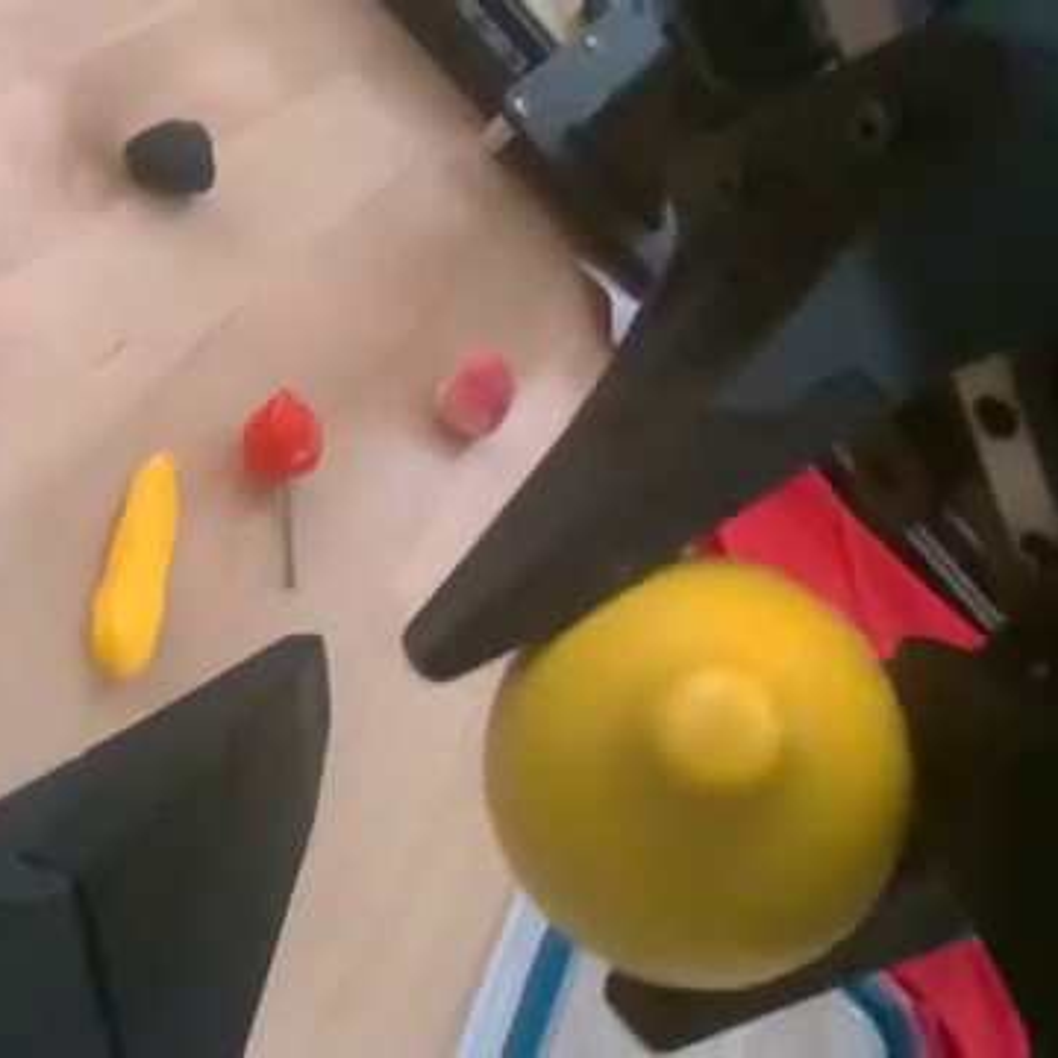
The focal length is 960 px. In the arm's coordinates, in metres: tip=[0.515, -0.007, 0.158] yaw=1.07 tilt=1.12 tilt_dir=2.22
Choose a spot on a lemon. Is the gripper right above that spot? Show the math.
Lemon: at (695, 771)
Spot straight below the gripper: (72, 926)
Error right in the picture ≈ -0.006 m (measured in the arm's xy plane; from this camera angle, the point appears right of the landing spot)
Error up in the picture ≈ -0.017 m (measured in the arm's xy plane; from this camera angle, the point appears above the landing spot)
Picture right, in the arm's axes = (cos(yaw), sin(yaw)) = (cos(1.07), sin(1.07)) = (0.480, 0.877)
Picture up, in the arm's axes = (-sin(yaw), cos(yaw)) = (-0.877, 0.480)
Move = error right * picture right + error up * picture up = -0.006 * (0.480, 0.877) + (-0.017) * (-0.877, 0.480) = (0.012, -0.013) m
Goal = tip + move = (0.515, -0.007) + (0.012, -0.013) = (0.527, -0.020) m
Length of the move = sqrt(0.012^2 + (-0.013)^2) = 0.018 m
Lined up (within 0.02 m)? 0.018 < 0.02, so yes
